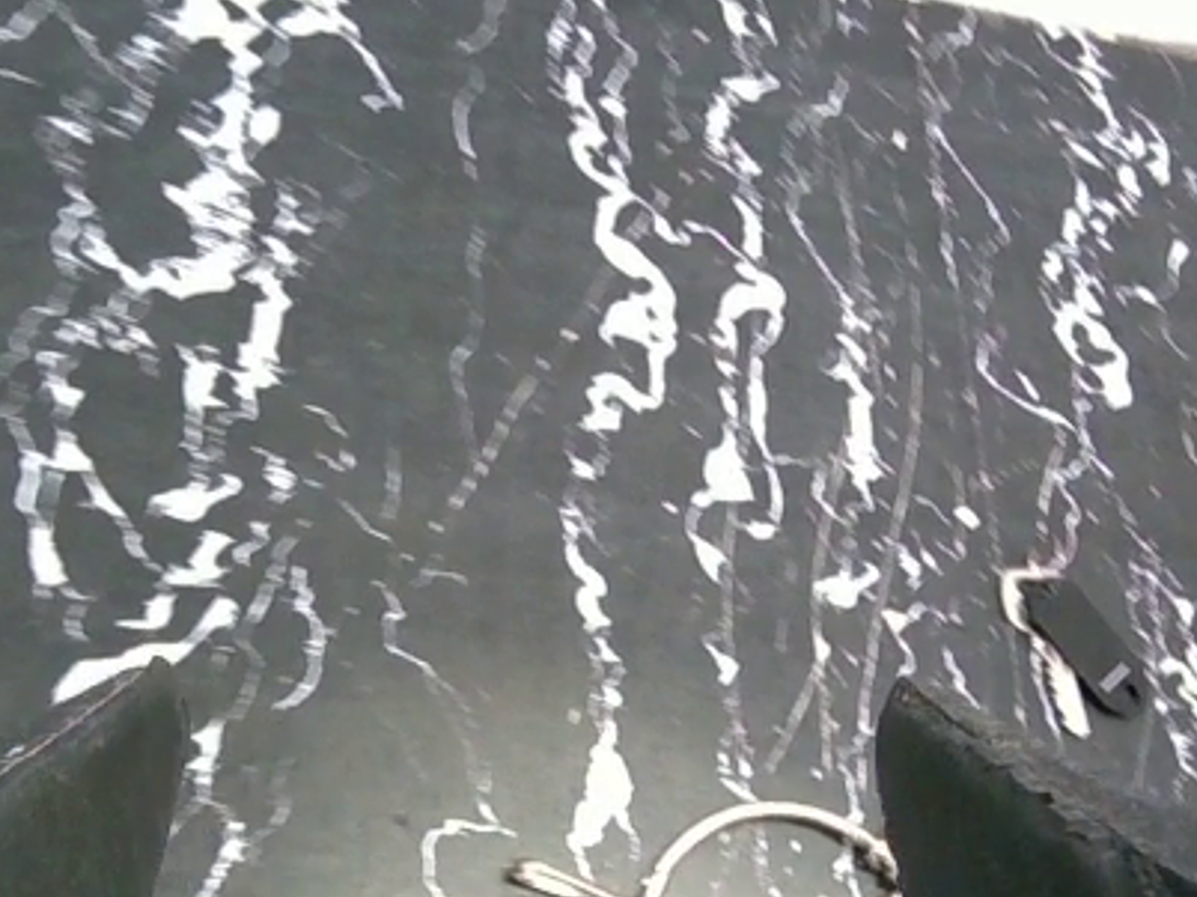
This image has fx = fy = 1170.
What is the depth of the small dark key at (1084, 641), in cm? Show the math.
Physical size ≈ 4.8 cm
Edges: (1034, 581), (1139, 708)
Apparent size = sqrt((1139 - 1034)^2 + (708 - 581)^2) = 165 px
Depth = focal length * physical size / apparent size = 1170 * 4.8 / 165 = 34.0 cm
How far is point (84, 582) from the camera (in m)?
0.303
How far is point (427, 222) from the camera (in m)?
0.381
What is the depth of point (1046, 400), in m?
0.399
